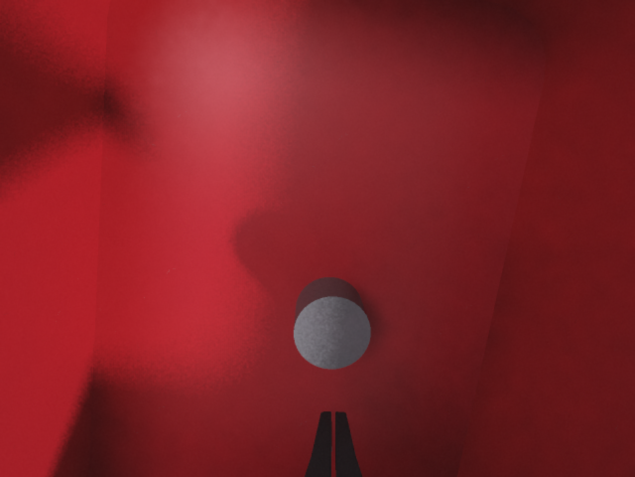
### Please tell me the depth of the bin located at (295, 183) as seen from the camera.
approx. 14.5 cm

### What depth does the camera see the cylinder located at (330, 324) at?
approx. 13.4 cm

### Report the depth value at the spot at (72, 164).
approx. 12.6 cm

### Measure the cylinder located at (330, 324) to the spot at (205, 174), straight line.
approx. 6.2 cm

### Which lies at the greater depth: the spot at (540, 444) or the spot at (441, 116)?
the spot at (441, 116)

### Along the viewing direction, how far away is the spot at (205, 174)?
approx. 14.4 cm

### how far the spot at (486, 68) from the bin located at (295, 183)
approx. 6.9 cm

### What distance separates the spot at (461, 85) from the camera?
approx. 14.1 cm

